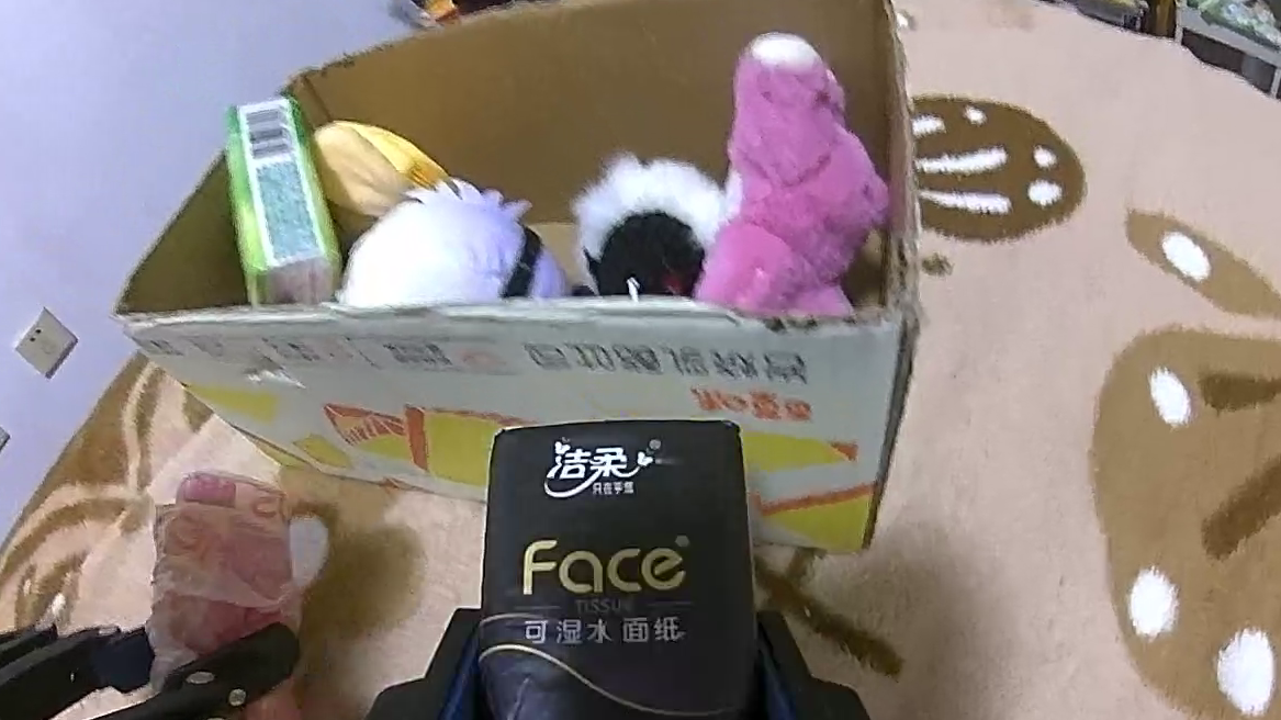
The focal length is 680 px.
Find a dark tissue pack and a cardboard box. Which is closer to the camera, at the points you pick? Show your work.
Dark tissue pack: at (617, 589), depth ≈ 10.6 cm
Cardboard box: at (519, 99), depth ≈ 23.8 cm
Compare the depths: 10.6 < 23.8
Answer: dark tissue pack
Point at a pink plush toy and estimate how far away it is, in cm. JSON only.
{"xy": [806, 179], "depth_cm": 16.8}
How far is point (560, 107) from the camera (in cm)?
23.9
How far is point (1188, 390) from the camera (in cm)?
18.3
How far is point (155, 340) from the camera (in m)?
0.182
